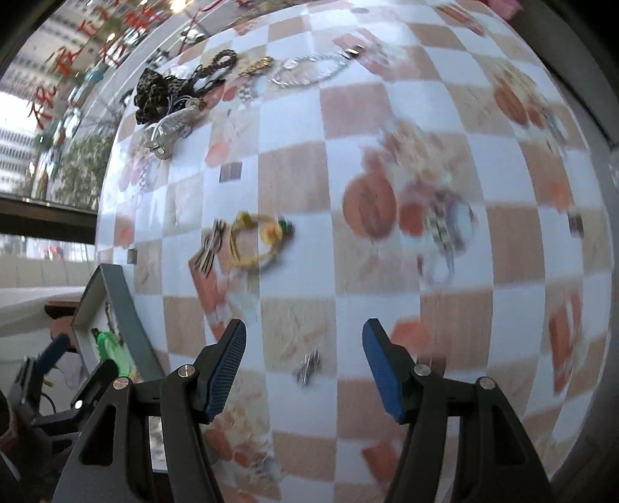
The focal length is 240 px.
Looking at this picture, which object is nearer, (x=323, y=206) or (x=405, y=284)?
(x=405, y=284)

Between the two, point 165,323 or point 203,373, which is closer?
point 203,373

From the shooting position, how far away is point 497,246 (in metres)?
0.141

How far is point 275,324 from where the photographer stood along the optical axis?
0.193 meters

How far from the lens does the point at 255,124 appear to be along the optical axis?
0.689 feet

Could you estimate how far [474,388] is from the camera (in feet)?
0.198

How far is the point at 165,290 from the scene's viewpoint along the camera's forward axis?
234mm

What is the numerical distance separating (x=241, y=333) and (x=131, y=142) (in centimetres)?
38.9

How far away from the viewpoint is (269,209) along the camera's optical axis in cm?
19.9

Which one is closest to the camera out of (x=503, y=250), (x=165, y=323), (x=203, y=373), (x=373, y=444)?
(x=203, y=373)

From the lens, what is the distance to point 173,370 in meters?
0.229

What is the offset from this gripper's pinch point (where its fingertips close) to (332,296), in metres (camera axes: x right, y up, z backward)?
(0.021, 0.012, -0.051)

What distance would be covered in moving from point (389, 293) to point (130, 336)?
0.282 meters

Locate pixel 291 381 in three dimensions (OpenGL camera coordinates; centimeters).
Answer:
(-0.9, -10.0, -18.7)

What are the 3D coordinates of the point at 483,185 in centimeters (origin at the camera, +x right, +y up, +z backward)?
(14.6, 6.4, -14.5)

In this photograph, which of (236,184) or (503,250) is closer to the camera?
(503,250)

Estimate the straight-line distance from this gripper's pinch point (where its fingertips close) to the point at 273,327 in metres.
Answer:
0.072

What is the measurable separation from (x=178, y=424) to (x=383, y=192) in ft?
0.610

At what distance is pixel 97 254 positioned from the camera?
0.290 meters

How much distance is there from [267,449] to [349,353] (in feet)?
0.470

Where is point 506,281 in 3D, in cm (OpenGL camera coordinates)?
(16.1, -1.4, -13.7)

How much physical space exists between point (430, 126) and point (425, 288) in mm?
138

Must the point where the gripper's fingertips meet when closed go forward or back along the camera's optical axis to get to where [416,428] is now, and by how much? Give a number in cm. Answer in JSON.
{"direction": "back", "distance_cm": 8.1}

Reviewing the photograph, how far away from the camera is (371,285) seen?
0.563 feet

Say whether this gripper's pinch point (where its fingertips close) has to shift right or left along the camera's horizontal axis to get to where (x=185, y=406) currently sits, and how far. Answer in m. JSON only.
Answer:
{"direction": "left", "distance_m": 0.037}

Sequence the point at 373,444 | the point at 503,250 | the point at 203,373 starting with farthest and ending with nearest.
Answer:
1. the point at 373,444
2. the point at 503,250
3. the point at 203,373

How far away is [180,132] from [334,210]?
23.1cm
